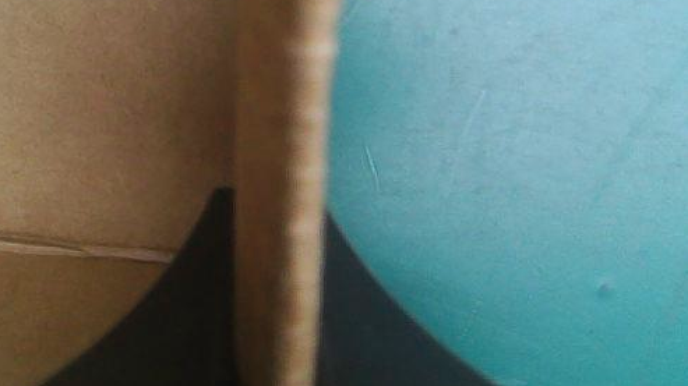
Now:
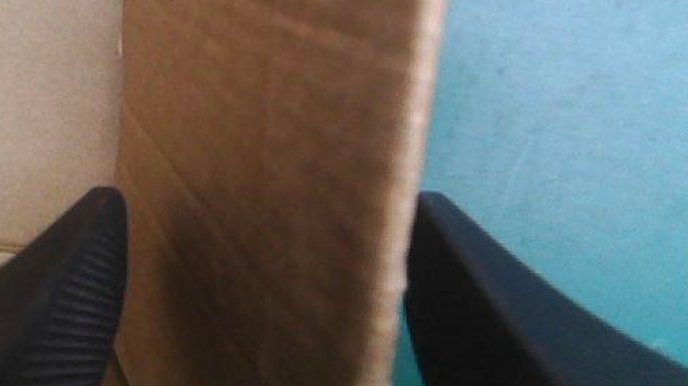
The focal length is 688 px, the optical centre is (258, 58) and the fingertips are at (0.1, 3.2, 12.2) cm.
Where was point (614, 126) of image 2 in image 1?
[558, 80]
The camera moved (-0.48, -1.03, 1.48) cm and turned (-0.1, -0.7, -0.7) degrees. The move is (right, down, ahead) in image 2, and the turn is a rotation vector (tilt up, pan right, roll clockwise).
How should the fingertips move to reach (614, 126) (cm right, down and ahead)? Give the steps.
Match in image 1: (558, 80)
Lens distortion: small
Without the rotation = (558, 80) rotated by (0.1, 0.7, 0.7) degrees = (568, 83)
Disparity in x = 568 − 614 = -46 px
Pixels from centre = 568 − 258 = 310 px
Depth = (focal length × move right − pixels from centre × move ahead) ÷ disparity = (688 × (-0.48) − 310 × 1.48) ÷ (-46) = (-330.24 − 458.8) ÷ (-46) = -789.04 ÷ (-46) = 17.2 cm
Right of the camera = (x − centre x) × depth ÷ focal length = (614 − 258) × 17.2 ÷ 688 = 8.9 cm
Down from the camera = (y − centre y) × depth ÷ focal length = (126 − 58) × 17.2 ÷ 688 = 1.7 cm
Offset = (right, down, depth) − fingertips = (8.9, 1.7, 17.2) − (0.1, 3.2, 12.2) = (8.8, -1.5, 5.0) cm
Between the fingers? no
